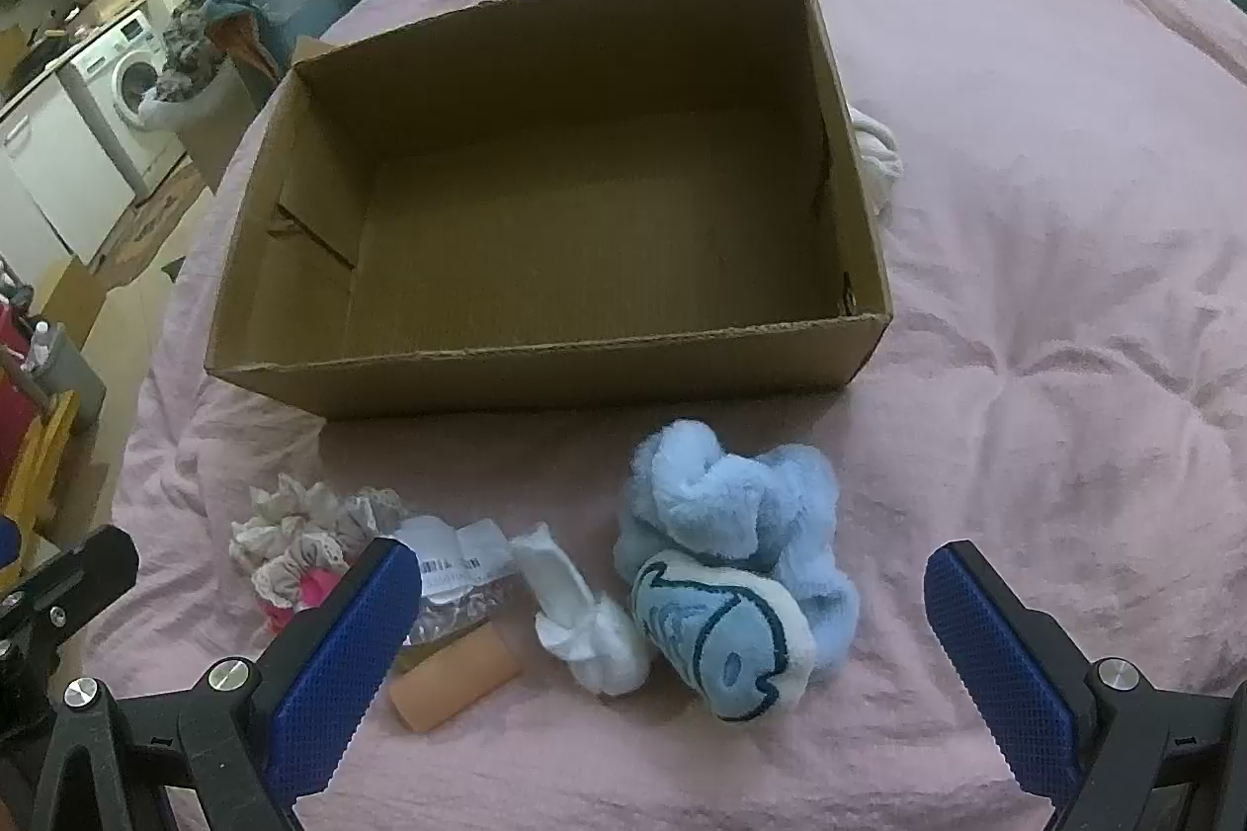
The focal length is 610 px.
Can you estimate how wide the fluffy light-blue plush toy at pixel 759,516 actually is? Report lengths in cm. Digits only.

6.4

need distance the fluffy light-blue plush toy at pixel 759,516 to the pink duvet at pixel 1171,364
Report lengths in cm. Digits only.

23.2

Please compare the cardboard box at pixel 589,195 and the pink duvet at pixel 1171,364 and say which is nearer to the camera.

pink duvet

